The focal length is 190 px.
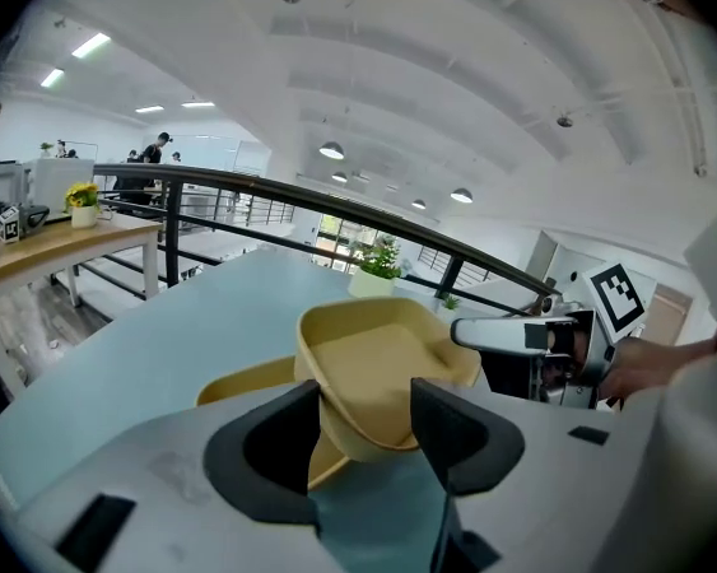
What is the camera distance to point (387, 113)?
3098mm

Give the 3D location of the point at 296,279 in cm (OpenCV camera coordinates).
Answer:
(-17.1, -1.9, 51.4)

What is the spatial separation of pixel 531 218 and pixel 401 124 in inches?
137.33

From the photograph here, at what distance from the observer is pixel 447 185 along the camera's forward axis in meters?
4.730

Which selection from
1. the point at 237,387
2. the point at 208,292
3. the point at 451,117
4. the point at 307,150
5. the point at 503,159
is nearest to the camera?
the point at 237,387

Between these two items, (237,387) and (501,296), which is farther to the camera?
(501,296)

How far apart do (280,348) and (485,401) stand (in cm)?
26.1

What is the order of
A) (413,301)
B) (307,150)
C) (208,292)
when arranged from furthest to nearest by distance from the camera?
(307,150) > (208,292) > (413,301)

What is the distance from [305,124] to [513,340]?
219.61 inches

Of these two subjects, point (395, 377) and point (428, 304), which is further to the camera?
point (428, 304)

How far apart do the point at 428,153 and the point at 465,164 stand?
3.100 ft

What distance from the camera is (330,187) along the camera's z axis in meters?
5.751

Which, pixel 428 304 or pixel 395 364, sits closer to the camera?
pixel 395 364

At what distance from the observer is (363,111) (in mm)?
3165

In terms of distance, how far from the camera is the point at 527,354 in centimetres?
11.1

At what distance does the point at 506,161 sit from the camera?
10.269 feet

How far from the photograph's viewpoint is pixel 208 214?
289.9cm

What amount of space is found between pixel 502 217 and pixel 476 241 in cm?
94.5

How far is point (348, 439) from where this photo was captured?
0.105 meters

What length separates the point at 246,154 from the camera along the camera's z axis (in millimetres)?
3786

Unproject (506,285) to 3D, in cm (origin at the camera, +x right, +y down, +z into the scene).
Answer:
(238.4, -0.9, 264.6)

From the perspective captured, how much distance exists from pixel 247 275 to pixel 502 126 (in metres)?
4.471

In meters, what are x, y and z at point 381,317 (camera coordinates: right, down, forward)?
(0.024, 0.033, 0.201)
